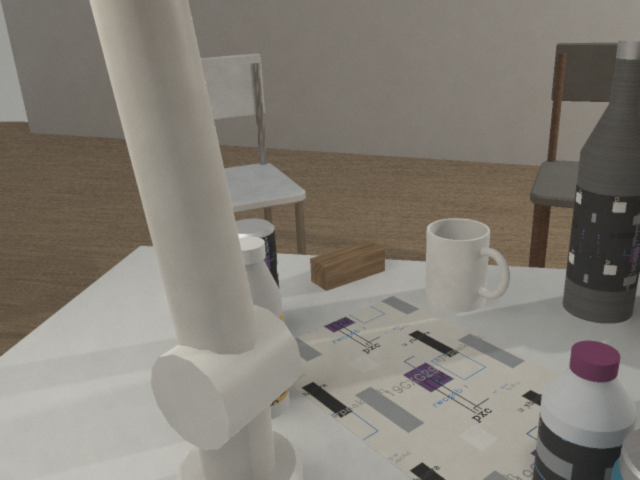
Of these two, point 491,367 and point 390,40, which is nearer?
point 491,367

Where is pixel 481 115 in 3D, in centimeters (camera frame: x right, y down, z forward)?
(97.5, -75.2, 373.3)

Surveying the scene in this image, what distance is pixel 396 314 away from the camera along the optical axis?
0.73m

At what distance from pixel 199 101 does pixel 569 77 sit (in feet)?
6.35

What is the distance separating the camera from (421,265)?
0.86 metres

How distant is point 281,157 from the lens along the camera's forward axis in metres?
4.16

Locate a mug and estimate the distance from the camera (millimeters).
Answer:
(461, 265), 709 millimeters

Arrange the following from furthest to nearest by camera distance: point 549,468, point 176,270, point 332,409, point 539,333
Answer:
point 539,333 > point 332,409 > point 549,468 > point 176,270

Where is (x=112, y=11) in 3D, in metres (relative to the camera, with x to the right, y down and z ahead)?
(-0.114, -0.125, 0.338)

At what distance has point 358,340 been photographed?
684 millimetres

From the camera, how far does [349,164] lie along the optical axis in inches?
154.40

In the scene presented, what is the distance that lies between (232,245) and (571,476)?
0.903 ft

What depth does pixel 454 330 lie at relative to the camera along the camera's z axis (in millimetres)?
694

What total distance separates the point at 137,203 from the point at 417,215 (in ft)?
5.00

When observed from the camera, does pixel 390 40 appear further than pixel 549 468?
Yes

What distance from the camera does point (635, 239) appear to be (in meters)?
0.66

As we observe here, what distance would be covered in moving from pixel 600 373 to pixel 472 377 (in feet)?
0.72

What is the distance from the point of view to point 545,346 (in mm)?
657
